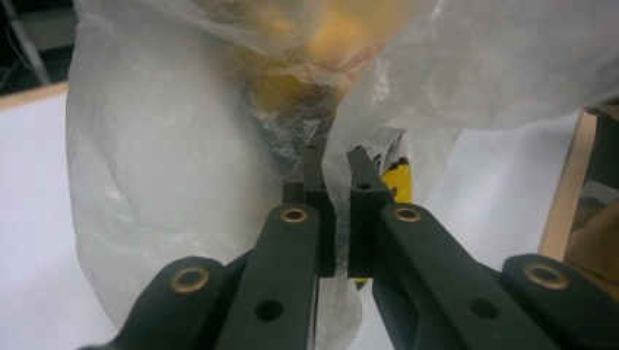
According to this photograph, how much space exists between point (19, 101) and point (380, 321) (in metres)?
0.479

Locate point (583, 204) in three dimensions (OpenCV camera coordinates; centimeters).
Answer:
(29.0, 3.1, 33.3)

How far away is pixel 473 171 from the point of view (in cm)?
34.9

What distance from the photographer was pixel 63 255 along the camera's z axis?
0.226 meters

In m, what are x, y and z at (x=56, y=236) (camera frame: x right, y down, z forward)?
(-0.191, 0.047, 0.237)

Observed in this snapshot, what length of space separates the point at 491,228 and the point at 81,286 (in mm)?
330

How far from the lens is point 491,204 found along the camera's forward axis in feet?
1.024

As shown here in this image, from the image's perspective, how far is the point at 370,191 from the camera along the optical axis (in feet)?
0.274

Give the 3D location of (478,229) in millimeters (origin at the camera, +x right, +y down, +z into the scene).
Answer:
(152, 49, 285)

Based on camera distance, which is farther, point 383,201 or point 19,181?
point 19,181

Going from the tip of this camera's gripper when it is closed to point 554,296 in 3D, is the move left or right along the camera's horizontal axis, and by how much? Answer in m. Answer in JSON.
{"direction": "right", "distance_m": 0.032}

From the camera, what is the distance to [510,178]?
345mm

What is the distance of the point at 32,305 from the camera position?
7.84 inches

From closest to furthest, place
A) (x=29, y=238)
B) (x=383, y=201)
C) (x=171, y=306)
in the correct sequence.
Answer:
(x=171, y=306) → (x=383, y=201) → (x=29, y=238)

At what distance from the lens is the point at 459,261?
60 mm

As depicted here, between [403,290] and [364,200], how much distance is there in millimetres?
25

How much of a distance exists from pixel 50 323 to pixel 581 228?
452mm

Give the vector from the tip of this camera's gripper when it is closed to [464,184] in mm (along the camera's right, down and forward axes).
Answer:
(153, 8, 219)

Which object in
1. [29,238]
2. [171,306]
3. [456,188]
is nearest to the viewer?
[171,306]

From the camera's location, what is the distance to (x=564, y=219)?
1.006ft

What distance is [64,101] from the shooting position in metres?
0.375

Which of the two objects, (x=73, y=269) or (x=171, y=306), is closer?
(x=171, y=306)

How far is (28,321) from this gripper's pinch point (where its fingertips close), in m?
0.217

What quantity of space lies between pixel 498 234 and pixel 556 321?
0.271m

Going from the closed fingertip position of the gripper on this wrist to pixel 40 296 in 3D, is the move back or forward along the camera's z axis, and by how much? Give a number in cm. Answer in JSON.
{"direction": "forward", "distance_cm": 9.2}

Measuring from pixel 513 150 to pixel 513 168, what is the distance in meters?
0.039

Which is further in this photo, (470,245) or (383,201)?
(470,245)
